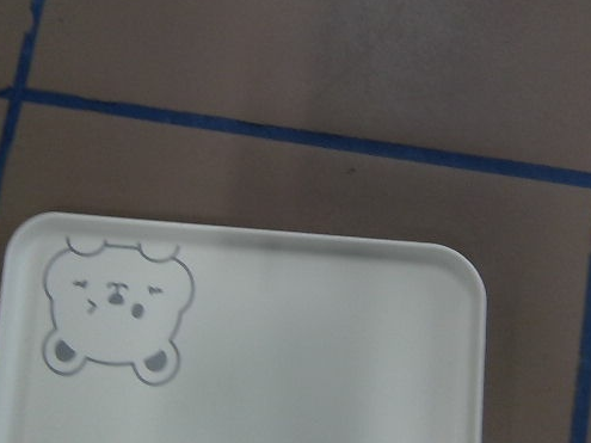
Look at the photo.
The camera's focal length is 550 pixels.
The depth of point 283,319 is 35.3 cm.
Point 174,118 is at a depth of 37.9 cm.
Point 540,167 lies at roughly 35.4 cm from the camera.
From where the picture was taken, point 232,180 is about 37.0 cm away.
A straight line from point 232,180 to point 540,167 would be 20.0 cm long.
The depth of point 177,124 is 37.8 cm.
